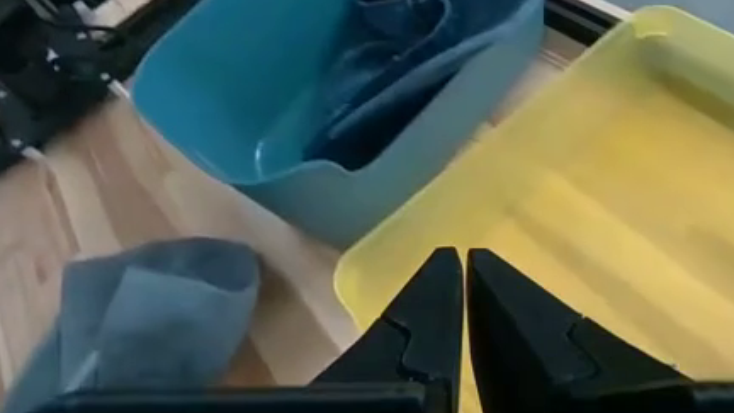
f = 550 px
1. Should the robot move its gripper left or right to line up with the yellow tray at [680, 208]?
Right.
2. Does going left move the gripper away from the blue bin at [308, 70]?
No.
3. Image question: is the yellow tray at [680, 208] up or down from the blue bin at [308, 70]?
Down.
